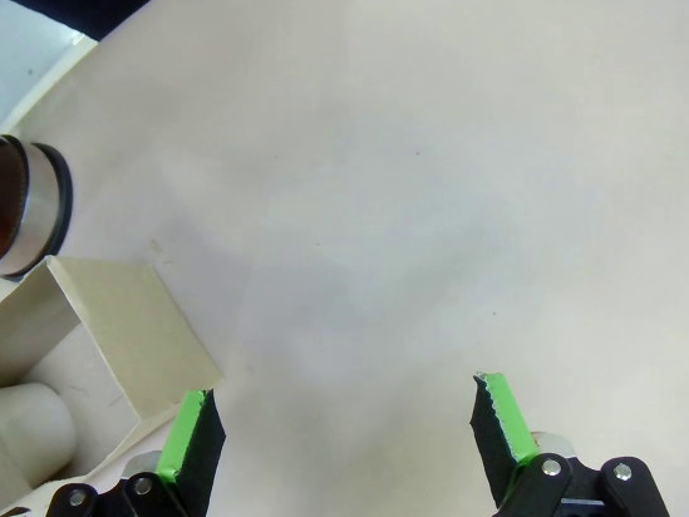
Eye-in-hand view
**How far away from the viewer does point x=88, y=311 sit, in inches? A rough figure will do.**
7 inches

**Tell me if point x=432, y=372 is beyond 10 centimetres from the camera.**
Yes

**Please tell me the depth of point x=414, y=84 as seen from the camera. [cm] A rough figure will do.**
25 centimetres

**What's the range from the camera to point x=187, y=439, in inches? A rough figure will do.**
4 inches

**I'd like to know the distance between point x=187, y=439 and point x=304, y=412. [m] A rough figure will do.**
0.14 metres

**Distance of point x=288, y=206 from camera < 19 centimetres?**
No

